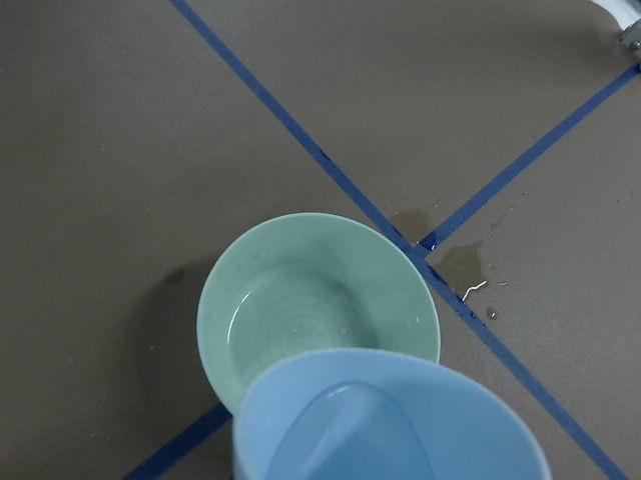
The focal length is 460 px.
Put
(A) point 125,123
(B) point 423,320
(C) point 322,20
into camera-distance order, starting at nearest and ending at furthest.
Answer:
(B) point 423,320, (A) point 125,123, (C) point 322,20

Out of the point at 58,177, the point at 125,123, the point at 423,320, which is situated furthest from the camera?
the point at 125,123

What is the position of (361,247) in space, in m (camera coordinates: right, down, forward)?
(0.023, 0.005, 0.260)

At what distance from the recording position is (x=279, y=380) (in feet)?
0.528

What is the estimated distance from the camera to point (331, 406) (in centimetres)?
16.8

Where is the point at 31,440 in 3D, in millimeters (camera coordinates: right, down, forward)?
(-135, 94, 214)

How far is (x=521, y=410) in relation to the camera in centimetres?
27.6

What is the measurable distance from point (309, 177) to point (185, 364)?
0.146 meters

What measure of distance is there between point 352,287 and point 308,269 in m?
0.028

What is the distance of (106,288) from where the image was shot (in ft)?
0.829

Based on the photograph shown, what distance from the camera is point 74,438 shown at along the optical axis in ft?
0.716

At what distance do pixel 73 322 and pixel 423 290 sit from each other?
184 millimetres

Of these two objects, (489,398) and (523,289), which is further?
(523,289)

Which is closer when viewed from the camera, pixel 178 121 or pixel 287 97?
pixel 178 121

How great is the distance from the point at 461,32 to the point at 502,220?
0.200 meters

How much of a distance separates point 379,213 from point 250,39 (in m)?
0.175

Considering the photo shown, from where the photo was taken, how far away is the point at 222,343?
244mm

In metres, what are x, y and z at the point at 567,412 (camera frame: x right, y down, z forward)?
(0.151, 0.107, 0.283)

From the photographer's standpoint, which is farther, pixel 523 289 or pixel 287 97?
pixel 287 97

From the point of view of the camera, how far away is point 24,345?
0.231m

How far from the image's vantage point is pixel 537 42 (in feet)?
1.480

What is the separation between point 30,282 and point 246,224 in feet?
0.398

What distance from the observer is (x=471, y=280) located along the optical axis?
0.310 metres
